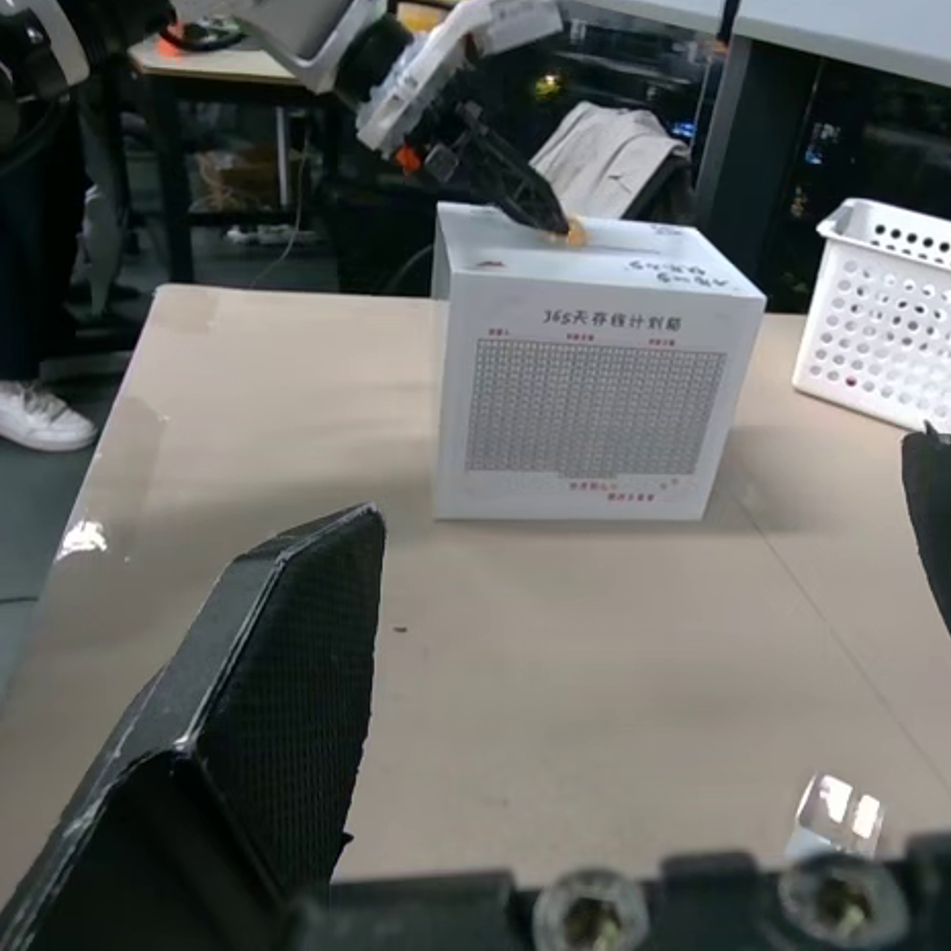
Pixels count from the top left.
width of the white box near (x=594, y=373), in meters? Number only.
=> 0.165
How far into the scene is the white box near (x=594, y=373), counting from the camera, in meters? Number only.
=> 0.438
